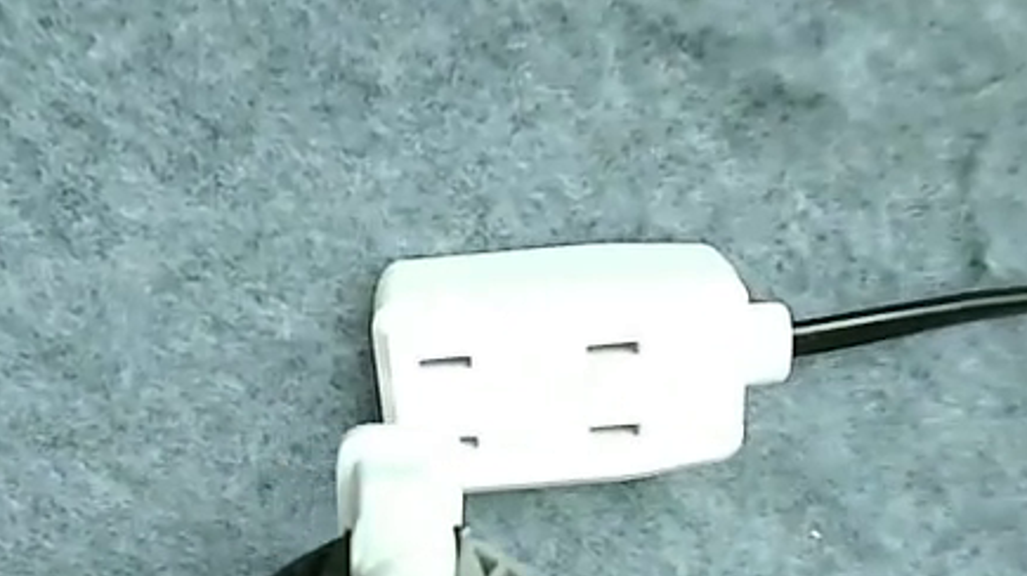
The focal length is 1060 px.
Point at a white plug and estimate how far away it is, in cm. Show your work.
Position in the image: (581, 364)
Edge pixels: (378, 380), (792, 348)
Apparent span = sqrt((792 - 378)^2 + (380 - 348)^2) = 415 px
Real span: about 5.7 cm
Distance = focal length * real span / apparent span = 1060 * 5.7 / 415 = 14.6 cm
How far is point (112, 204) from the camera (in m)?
0.152
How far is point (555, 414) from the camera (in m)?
0.142
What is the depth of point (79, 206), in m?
0.152
